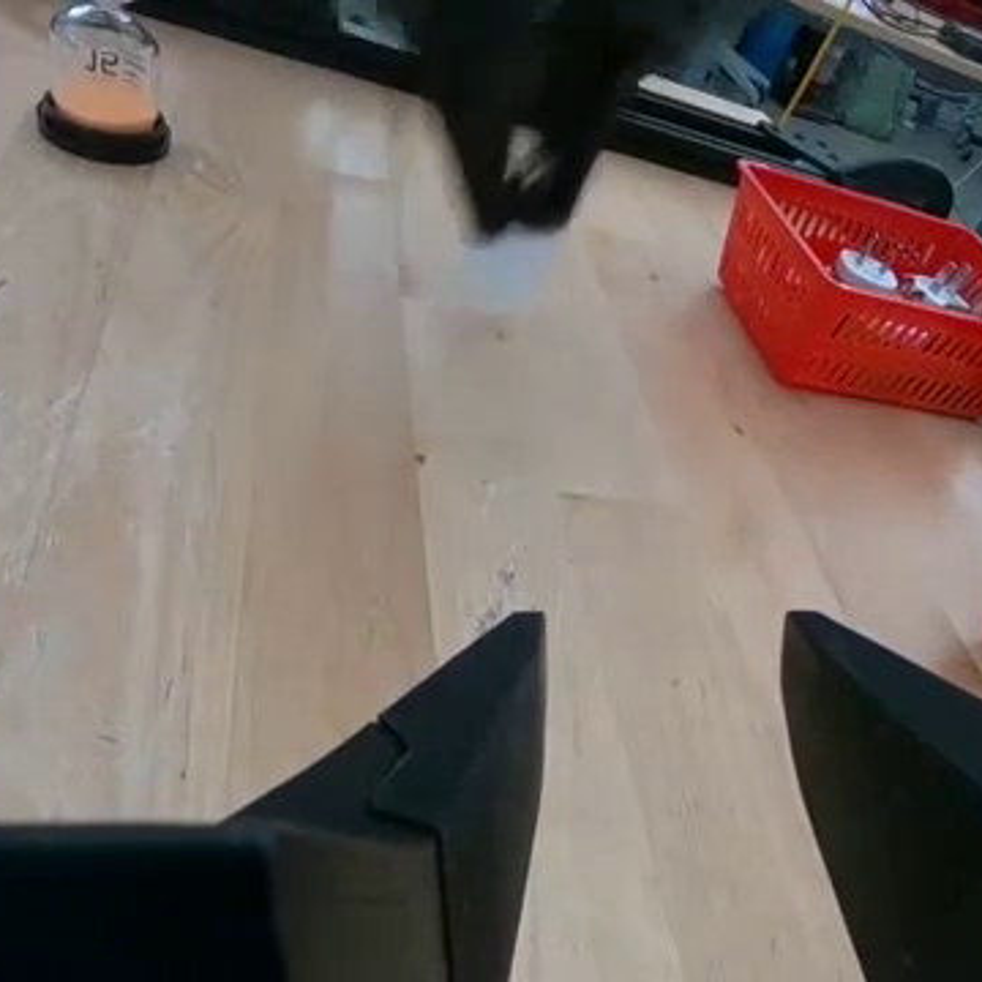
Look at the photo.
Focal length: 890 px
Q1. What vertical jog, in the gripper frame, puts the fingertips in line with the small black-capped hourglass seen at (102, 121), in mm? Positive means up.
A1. 71

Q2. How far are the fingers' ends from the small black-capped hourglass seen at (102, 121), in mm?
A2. 331

